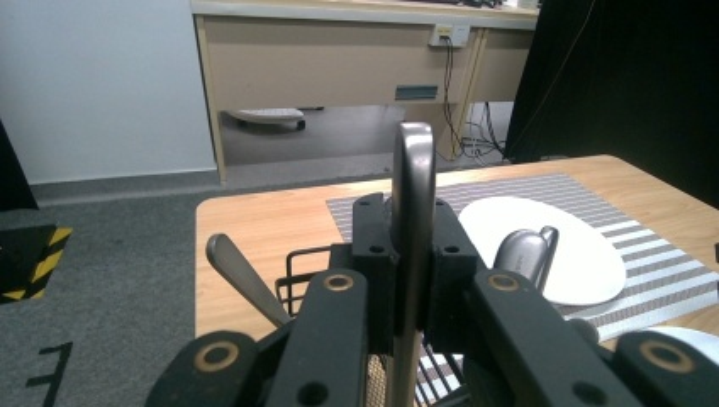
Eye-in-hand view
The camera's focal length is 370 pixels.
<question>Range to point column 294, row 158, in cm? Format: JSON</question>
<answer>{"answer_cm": 182.1}</answer>
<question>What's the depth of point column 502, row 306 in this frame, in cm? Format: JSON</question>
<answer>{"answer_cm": 6.5}</answer>
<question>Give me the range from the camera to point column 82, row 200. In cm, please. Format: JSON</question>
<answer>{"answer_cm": 139.0}</answer>
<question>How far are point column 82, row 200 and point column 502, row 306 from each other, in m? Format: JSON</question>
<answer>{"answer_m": 1.715}</answer>
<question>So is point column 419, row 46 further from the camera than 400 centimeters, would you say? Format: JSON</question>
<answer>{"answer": false}</answer>
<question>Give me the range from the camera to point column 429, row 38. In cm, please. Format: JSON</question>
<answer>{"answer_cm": 154.5}</answer>
